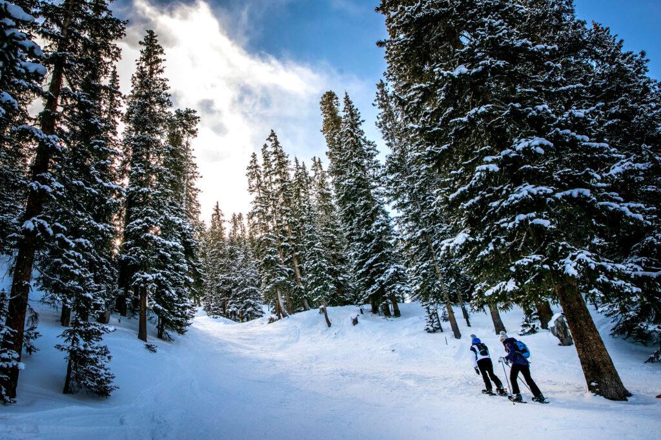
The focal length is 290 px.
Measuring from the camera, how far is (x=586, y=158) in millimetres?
9273

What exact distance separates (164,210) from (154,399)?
35.8ft

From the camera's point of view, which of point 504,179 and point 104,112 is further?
point 104,112

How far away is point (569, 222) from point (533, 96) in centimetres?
410

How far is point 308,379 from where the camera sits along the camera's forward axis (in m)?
13.3

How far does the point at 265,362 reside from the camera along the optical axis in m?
17.4

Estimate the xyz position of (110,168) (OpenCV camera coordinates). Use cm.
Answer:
(-866, -204, 1123)

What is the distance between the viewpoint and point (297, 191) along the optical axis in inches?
1489

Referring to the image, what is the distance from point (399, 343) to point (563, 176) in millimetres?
13950

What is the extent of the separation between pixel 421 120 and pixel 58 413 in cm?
1404

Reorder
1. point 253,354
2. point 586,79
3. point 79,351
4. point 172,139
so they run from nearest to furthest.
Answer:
point 79,351
point 586,79
point 253,354
point 172,139

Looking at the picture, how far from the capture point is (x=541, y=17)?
12.5 metres

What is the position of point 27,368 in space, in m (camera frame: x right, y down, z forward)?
(-9.27, 4.55, 8.75)

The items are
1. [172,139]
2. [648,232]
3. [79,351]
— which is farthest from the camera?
[172,139]

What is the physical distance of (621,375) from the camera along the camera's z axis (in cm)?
976

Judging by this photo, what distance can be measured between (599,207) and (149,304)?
20.5 m

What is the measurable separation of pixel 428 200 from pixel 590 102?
9325mm

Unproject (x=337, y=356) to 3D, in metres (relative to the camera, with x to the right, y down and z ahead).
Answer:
(0.49, 9.00, 18.84)

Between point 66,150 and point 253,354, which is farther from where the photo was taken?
point 253,354

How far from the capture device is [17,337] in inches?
309

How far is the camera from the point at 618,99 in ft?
40.9

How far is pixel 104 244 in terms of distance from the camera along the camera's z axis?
1172 centimetres
